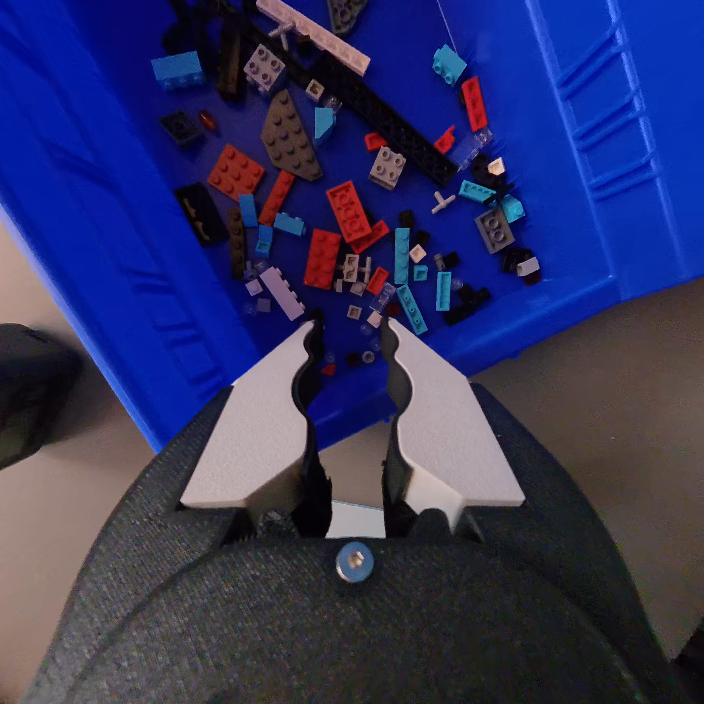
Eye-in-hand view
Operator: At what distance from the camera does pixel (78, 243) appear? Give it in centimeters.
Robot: ~9.8 centimeters
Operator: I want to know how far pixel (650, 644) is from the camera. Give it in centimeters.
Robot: ~4.4 centimeters
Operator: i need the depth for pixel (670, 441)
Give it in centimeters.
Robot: ~22.3 centimeters
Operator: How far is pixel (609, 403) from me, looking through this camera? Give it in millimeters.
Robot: ~216 millimeters
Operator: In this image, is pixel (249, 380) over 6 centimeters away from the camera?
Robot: yes
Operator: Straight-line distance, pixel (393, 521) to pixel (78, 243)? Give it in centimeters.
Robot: ~22.4 centimeters
